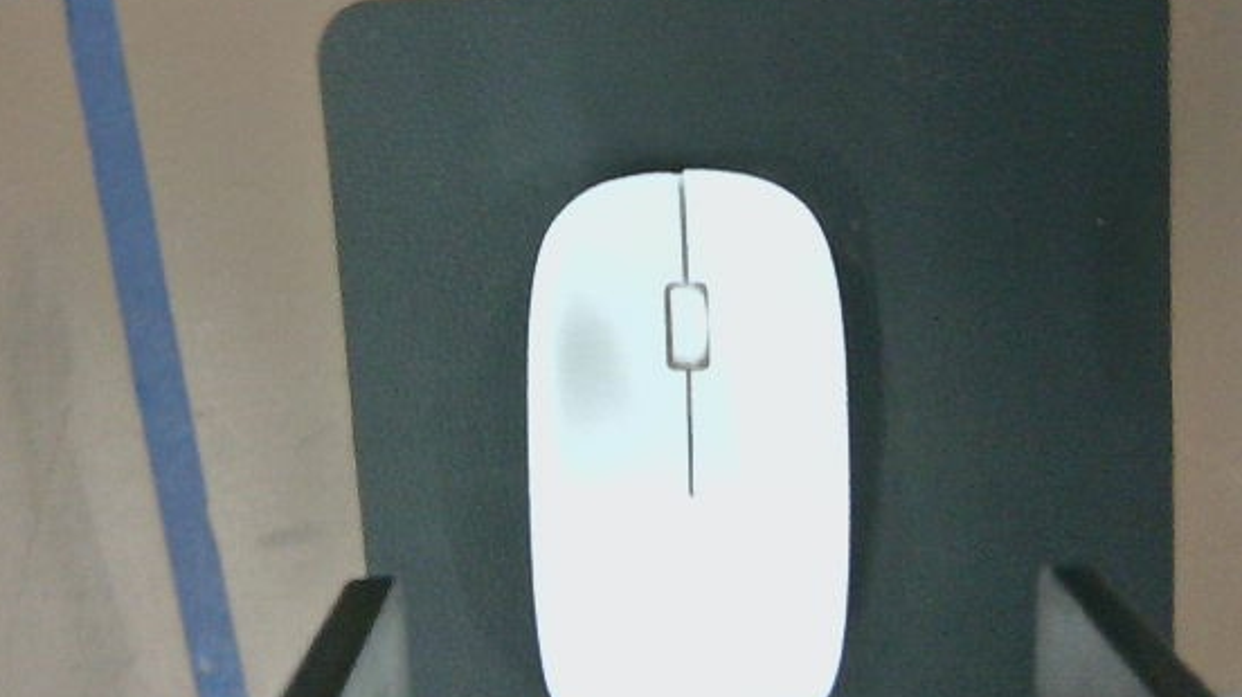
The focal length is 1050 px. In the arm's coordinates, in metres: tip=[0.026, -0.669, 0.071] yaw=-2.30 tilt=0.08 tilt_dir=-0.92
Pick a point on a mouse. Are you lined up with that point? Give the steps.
Mouse: at (685, 306)
Where the gripper would land: (694, 502)
Offset right in the image ≈ -0.001 m
Offset up in the image ≈ 0.039 m
Image right, in the arm's axes = (cos(yaw), sin(yaw)) = (cos(-2.30), sin(-2.30)) = (-0.666, -0.746)
Image up, in the arm's axes = (-sin(yaw), cos(yaw)) = (0.746, -0.666)
Move = offset right * image right + offset up * image up = -0.001 * (-0.666, -0.746) + 0.039 * (0.746, -0.666) = (0.030, -0.025) m
Goal = tip + move = (0.026, -0.669) + (0.030, -0.025) = (0.056, -0.694) m
Distance to move = sqrt(0.030^2 + (-0.025)^2) = 0.039 m
Lined up (within 0.02 m)? 0.039 >= 0.02, so no
